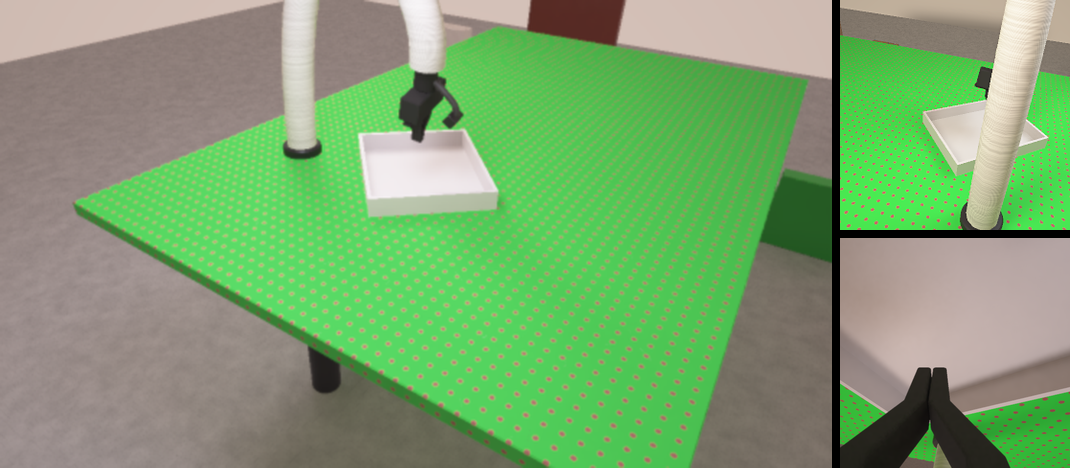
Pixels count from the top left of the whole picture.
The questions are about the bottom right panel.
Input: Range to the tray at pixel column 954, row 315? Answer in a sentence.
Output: It's about 6.4 in away.
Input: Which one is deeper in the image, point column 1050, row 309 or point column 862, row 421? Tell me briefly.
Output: Farther: point column 862, row 421
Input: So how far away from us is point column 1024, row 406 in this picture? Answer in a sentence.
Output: I'd say 10.0 in.
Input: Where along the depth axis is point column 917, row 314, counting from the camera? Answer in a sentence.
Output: Its depth is about 6.6 in.
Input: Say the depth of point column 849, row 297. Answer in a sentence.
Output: That's 6.4 in.
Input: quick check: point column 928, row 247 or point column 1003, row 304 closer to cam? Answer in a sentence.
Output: Point column 928, row 247 is in front.
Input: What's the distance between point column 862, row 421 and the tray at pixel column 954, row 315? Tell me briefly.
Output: 13.4 in or so.
